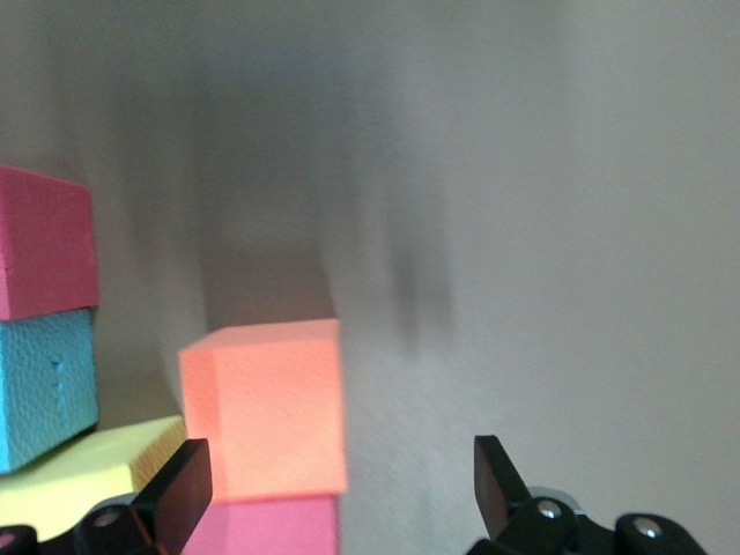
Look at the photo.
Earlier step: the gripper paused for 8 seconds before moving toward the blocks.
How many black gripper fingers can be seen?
Two

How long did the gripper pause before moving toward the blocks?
8 seconds

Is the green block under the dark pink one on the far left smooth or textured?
The block under the dark pink one is blue, not green, and its surface is textured.

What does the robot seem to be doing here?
It seems to be stacking or picking up colored foam blocks.

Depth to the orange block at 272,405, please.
approx. 0.165 meters

